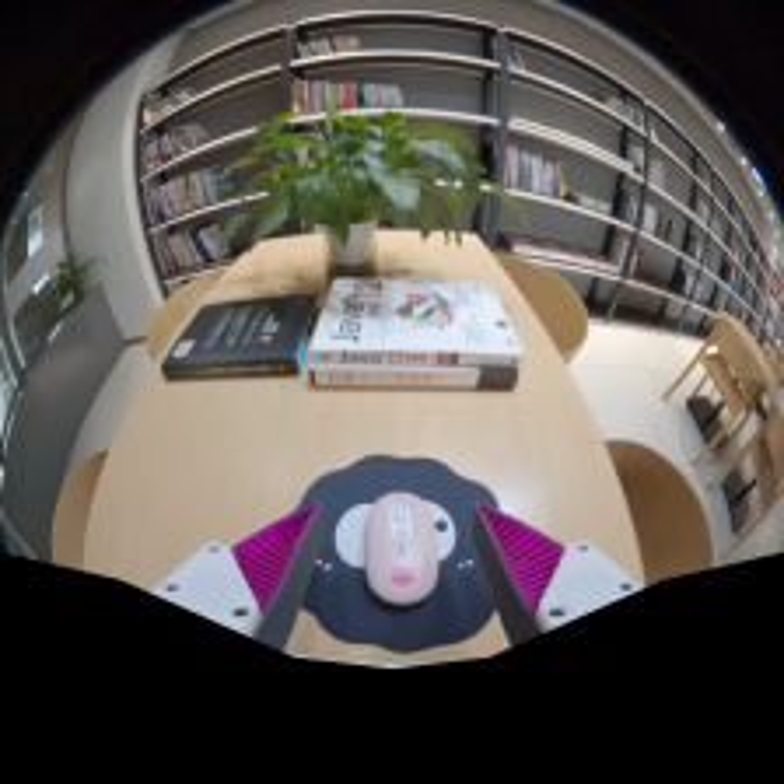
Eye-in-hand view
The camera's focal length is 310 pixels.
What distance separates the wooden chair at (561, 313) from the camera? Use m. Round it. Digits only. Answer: 0.65
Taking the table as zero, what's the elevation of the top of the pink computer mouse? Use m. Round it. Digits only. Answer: 0.04
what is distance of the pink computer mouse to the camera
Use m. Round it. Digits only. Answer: 0.21
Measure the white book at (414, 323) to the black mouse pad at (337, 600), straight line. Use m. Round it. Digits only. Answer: 0.34
